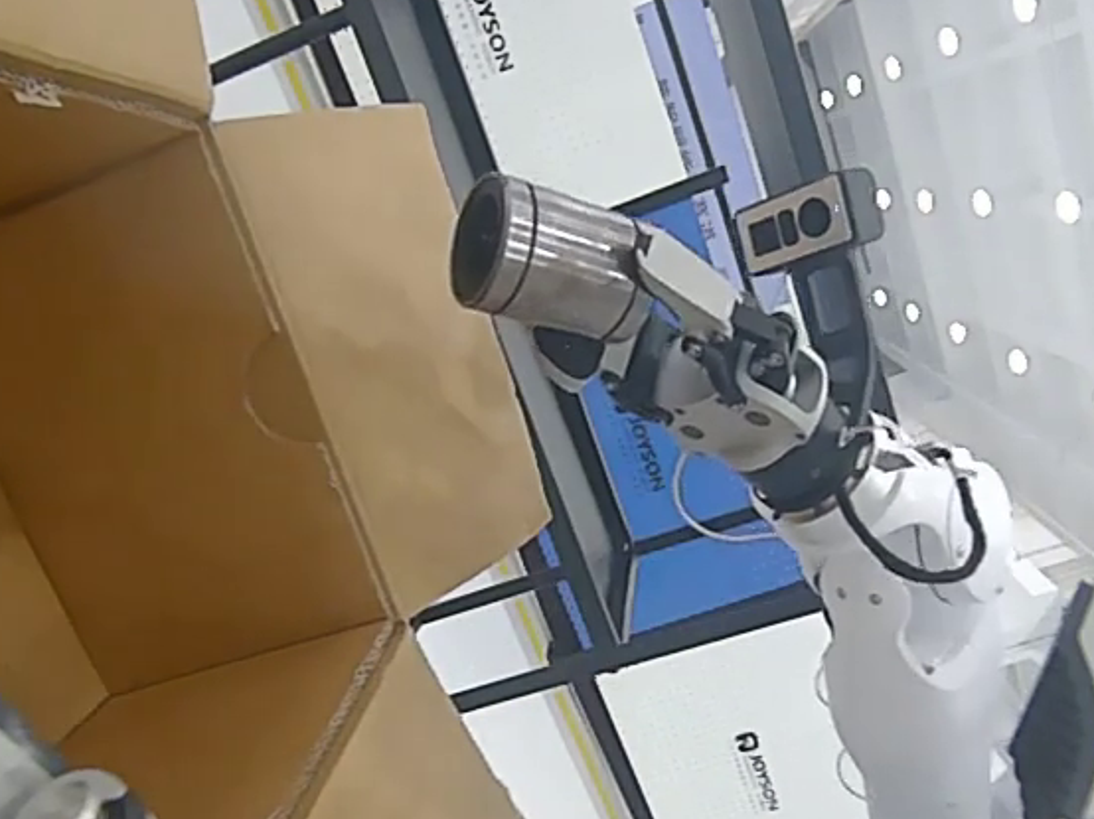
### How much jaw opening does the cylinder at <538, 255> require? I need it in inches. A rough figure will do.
2 inches

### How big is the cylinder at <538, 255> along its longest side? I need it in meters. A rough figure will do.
0.08 meters

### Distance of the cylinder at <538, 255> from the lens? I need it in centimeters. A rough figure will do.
36 centimeters

